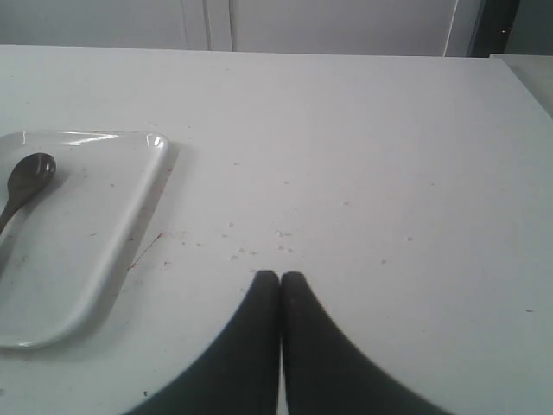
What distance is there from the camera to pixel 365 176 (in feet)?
1.450

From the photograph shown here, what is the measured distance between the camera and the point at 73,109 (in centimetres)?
55.8

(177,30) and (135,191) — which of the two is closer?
(135,191)

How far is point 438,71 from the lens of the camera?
66.4cm

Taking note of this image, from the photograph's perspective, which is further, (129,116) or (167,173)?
(129,116)

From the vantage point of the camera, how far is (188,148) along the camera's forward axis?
1.598ft

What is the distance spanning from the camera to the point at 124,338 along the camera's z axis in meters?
0.291

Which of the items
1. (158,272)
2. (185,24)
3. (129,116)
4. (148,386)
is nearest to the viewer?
(148,386)

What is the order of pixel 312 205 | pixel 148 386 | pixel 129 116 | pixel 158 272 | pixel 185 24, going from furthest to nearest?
1. pixel 185 24
2. pixel 129 116
3. pixel 312 205
4. pixel 158 272
5. pixel 148 386

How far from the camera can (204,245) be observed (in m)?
0.362

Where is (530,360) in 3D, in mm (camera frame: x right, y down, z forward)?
(164, 112, 277)

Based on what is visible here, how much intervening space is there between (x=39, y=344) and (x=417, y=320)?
0.258m

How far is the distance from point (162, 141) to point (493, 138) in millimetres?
382

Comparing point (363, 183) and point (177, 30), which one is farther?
point (177, 30)

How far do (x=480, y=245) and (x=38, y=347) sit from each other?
0.343 meters

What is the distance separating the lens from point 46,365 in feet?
0.905

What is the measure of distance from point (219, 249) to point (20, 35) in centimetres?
100.1

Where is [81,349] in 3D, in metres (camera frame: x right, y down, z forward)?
(-0.128, 0.107, 0.284)

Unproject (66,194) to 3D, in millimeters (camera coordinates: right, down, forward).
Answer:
(-203, 6, 416)

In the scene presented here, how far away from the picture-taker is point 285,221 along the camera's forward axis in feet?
1.269

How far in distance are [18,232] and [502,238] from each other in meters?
0.416

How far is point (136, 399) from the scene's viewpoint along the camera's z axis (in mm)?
259

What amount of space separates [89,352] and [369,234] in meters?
0.233
